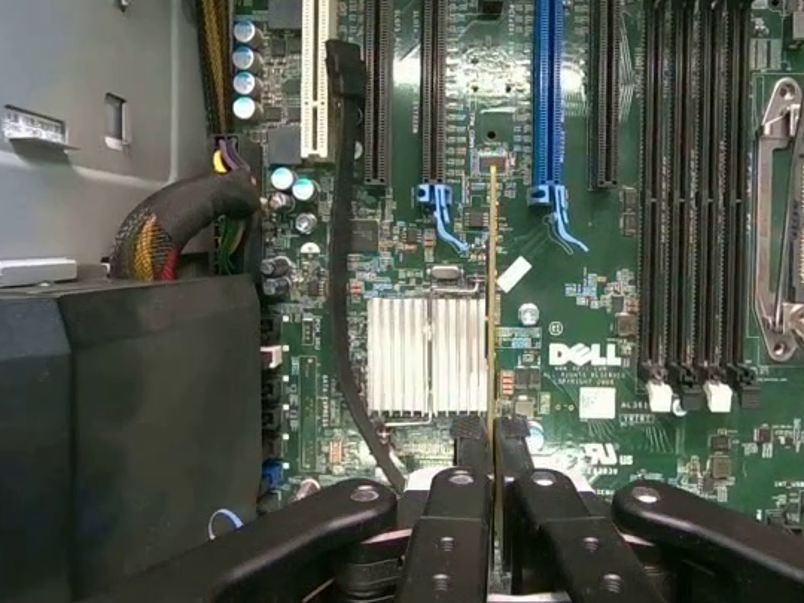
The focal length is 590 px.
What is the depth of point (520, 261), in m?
0.216
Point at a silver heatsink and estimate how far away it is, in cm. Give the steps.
Position in the image: (428, 369)
Edge pixels: (426, 298), (426, 414)
Size in the image = 414 - 298 = 116 px
Real size: about 4.1 cm
Depth = focal length * real size / size in the image = 590 * 4.1 / 116 = 20.9 cm
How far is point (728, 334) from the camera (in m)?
0.210
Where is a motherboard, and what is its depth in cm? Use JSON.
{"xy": [639, 234], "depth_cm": 21.5}
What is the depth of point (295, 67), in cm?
21.5
